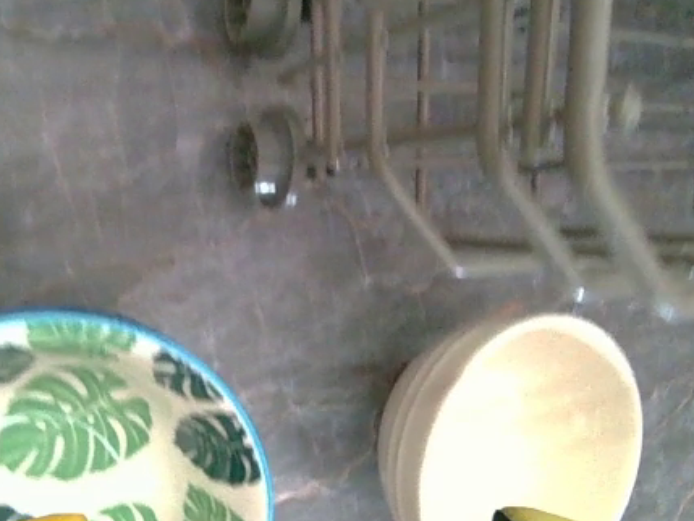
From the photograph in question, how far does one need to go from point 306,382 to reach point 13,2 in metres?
0.171

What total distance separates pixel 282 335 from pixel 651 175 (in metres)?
0.228

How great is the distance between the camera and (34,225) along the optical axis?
203mm

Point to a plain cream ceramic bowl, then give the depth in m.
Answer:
(523, 458), 0.292 m

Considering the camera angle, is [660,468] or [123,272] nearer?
[123,272]

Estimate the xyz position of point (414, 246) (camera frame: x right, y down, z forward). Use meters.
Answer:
(0.029, -0.006, 0.284)

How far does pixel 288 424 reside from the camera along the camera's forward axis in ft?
0.843

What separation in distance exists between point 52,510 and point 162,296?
81 mm

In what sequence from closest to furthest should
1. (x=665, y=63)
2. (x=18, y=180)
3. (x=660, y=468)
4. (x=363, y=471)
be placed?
(x=18, y=180)
(x=363, y=471)
(x=665, y=63)
(x=660, y=468)

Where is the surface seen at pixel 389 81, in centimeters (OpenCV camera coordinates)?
(1.7, -7.3, 27.1)

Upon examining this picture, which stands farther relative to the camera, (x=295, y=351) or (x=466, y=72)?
(x=466, y=72)

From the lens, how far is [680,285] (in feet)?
0.405

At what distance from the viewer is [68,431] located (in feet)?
0.626

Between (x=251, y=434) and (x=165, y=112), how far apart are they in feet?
0.390

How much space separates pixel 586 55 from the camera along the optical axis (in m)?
0.103

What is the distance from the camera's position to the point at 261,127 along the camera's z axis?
0.221 meters

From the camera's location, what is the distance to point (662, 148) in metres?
0.363

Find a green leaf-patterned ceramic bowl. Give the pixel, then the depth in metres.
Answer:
[12,486], 0.185 metres

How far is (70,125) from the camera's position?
20.7 cm
